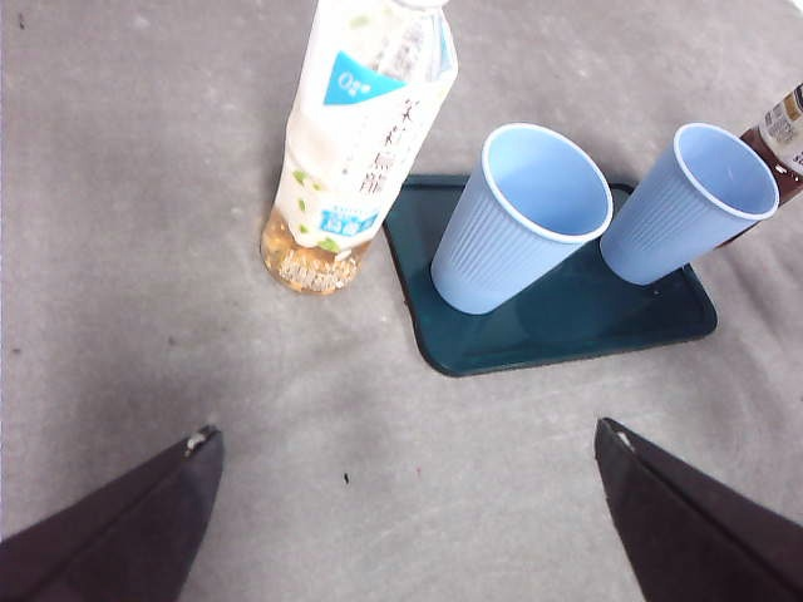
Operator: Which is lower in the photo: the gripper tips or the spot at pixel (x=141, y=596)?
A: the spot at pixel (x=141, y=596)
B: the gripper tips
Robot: A
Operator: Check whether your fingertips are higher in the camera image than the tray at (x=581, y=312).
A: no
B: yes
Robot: A
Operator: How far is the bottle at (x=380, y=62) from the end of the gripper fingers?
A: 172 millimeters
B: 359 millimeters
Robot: A
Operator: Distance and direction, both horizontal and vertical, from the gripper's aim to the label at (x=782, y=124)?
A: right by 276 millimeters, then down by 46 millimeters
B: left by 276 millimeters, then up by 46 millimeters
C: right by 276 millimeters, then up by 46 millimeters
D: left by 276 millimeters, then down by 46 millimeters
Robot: C
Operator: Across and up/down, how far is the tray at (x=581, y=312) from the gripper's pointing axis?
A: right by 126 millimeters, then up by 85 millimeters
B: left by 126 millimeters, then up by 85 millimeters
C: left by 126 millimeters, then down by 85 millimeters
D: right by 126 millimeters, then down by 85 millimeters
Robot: D
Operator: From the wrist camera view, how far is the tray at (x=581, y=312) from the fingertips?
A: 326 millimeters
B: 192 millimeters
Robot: A
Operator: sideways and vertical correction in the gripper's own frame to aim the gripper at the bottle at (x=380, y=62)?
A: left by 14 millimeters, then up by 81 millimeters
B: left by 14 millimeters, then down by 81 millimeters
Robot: A
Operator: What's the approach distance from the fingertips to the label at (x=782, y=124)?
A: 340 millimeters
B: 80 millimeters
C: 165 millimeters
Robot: A
